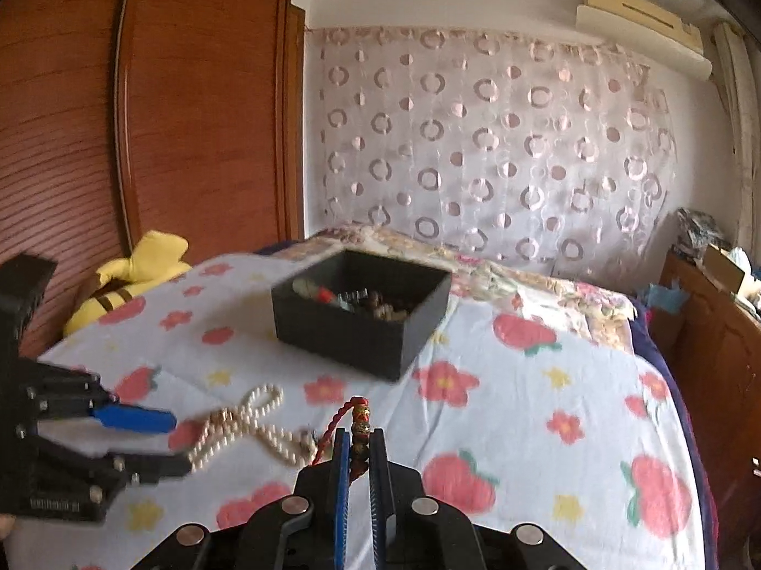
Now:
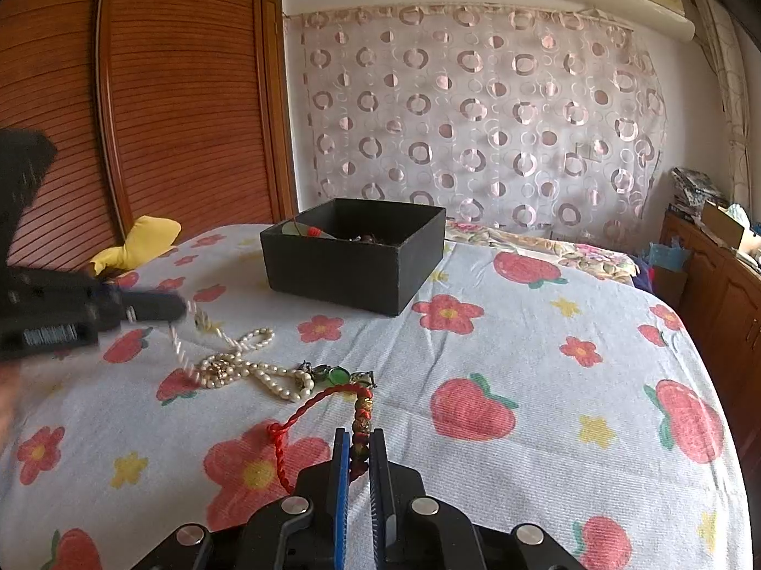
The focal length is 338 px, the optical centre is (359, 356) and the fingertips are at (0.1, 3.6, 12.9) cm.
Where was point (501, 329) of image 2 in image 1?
[494, 401]
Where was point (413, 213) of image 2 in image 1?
[420, 273]
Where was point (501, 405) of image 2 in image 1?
[485, 482]
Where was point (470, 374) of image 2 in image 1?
[460, 449]
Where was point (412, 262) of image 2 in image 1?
[415, 332]
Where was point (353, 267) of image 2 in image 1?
[360, 336]
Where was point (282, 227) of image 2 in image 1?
[292, 282]
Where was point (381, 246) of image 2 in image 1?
[388, 318]
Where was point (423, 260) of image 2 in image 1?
[426, 326]
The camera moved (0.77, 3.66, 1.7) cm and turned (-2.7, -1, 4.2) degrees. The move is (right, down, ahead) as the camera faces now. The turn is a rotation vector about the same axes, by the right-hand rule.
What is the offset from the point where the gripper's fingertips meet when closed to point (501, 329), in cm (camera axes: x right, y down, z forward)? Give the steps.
In image 1: (494, 401)
Lens distortion: too large to triangulate
Depth by eye: about 23.5 cm
Right of the camera: about 10.6 cm
Down from the camera: about -2.0 cm
From the fingertips = (right, down, depth) - fingertips = (10.6, -2.0, 23.5) - (0.1, 3.6, 12.9) = (10.5, -5.6, 10.6) cm
Between the fingers? no
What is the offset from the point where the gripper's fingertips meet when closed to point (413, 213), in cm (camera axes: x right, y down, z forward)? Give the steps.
In image 1: (420, 273)
Lens distortion: too large to triangulate
Depth by eye: about 31.1 cm
Right of the camera: about 5.4 cm
Down from the camera: about -14.2 cm
From the fingertips = (right, down, depth) - fingertips = (5.4, -14.2, 31.1) - (0.1, 3.6, 12.9) = (5.3, -17.8, 18.2) cm
Between the fingers? no
